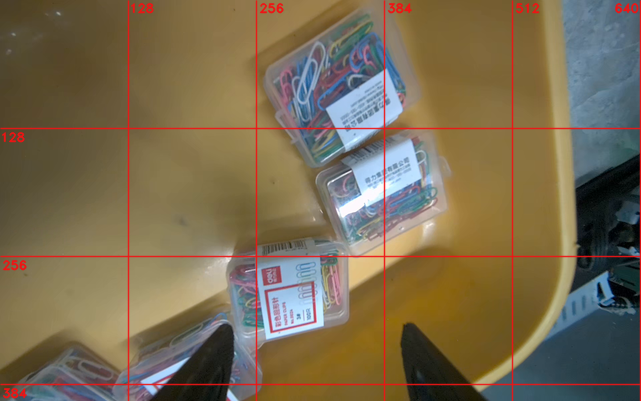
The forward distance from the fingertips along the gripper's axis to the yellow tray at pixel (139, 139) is 2.4in.
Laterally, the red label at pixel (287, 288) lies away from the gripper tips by 0.6in to the left.
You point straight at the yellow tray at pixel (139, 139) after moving 3.7in to the left and 2.5in up.
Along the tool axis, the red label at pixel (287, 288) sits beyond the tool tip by 1.2in.
